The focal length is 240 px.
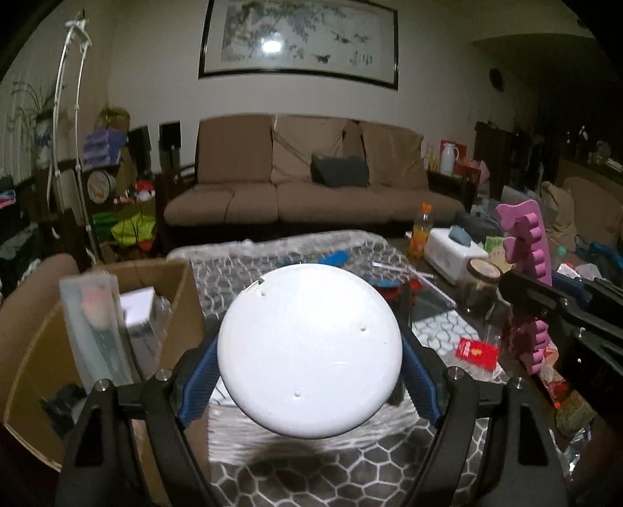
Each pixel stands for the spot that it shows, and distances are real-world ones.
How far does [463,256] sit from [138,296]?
647 mm

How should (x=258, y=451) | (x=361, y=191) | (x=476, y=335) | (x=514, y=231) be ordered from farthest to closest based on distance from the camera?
(x=361, y=191) → (x=476, y=335) → (x=258, y=451) → (x=514, y=231)

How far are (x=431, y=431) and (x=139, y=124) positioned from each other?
2334 millimetres

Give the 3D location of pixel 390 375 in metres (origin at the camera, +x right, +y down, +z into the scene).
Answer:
(0.030, 0.043, 0.081)

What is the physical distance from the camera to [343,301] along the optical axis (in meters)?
0.099

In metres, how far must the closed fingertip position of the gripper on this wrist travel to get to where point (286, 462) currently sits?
0.203

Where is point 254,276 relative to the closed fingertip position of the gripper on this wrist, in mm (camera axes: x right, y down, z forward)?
(-128, -1, 405)

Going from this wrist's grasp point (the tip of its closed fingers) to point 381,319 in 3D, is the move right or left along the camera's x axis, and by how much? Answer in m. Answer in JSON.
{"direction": "right", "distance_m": 0.029}

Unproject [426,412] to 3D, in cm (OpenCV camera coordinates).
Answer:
(4.0, 5.2, 6.3)

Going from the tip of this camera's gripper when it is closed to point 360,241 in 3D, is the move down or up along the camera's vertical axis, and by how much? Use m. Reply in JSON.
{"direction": "up", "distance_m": 0.093}

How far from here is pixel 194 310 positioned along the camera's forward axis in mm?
281

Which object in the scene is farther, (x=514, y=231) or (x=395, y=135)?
(x=395, y=135)

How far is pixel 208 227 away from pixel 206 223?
0.132ft

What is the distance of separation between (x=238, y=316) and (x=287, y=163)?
1.550m

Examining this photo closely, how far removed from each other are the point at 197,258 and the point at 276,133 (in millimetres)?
1209

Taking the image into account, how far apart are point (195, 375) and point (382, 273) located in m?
0.549

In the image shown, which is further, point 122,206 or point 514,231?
point 122,206

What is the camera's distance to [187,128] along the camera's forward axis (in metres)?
1.494

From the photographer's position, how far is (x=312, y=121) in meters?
1.466

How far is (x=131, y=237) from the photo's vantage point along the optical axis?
43.69 inches

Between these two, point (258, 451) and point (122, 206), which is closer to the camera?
point (258, 451)

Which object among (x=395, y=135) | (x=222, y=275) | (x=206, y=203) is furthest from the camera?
(x=395, y=135)

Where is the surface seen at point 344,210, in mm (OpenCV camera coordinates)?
(170, -257, 1199)

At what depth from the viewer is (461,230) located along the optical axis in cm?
52.6

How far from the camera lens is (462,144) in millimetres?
1970

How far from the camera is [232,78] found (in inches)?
54.92

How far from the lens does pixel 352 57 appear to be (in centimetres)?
145.5
